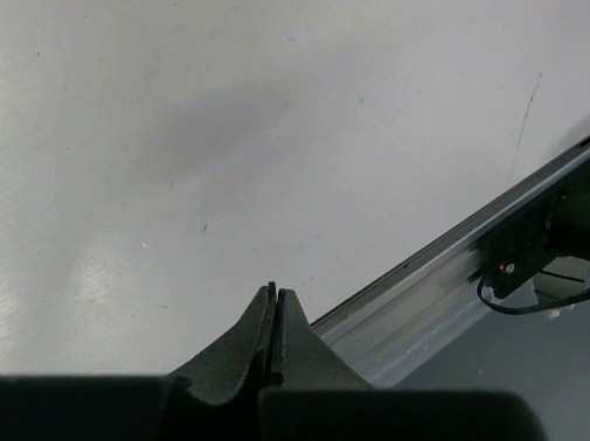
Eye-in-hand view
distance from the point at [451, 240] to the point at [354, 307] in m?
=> 0.110 m.
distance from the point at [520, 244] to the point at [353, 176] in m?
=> 0.195 m.
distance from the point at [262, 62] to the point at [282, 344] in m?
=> 0.247 m.
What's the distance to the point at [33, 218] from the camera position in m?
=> 0.262 m.
